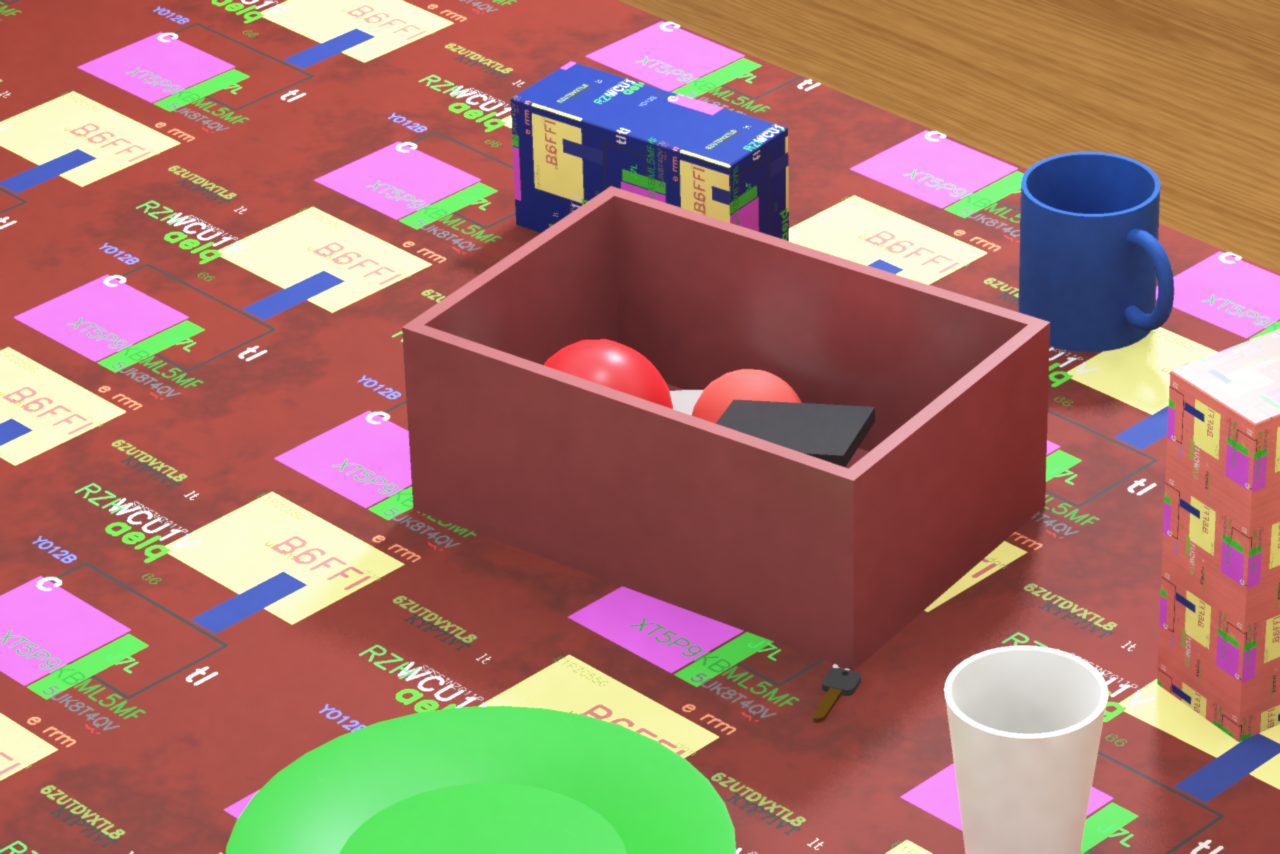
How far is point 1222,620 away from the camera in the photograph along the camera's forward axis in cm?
228.1

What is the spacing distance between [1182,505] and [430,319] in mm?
451

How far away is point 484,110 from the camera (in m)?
2.96

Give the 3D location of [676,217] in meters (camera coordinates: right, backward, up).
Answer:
(0.021, -2.567, 0.122)

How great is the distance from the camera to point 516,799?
2270 mm

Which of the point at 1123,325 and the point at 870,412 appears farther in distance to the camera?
the point at 1123,325

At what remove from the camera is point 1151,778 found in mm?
2279

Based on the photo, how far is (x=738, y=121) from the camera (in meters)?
2.73

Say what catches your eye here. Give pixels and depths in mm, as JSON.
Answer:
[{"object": "key", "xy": [834, 690], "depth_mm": 2349}, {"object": "mug", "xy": [1093, 251], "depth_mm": 2622}]

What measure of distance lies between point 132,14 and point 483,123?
0.31m

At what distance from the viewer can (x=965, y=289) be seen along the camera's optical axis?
272.7 cm

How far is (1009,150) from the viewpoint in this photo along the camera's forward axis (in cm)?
481.5

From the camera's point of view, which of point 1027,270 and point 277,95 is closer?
point 1027,270

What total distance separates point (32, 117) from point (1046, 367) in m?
0.83

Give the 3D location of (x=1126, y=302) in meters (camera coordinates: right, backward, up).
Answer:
(0.292, -2.645, 0.075)

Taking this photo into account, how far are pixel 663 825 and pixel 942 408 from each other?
29.2cm

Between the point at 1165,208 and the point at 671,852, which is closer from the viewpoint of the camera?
the point at 671,852

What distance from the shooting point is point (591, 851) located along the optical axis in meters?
2.23
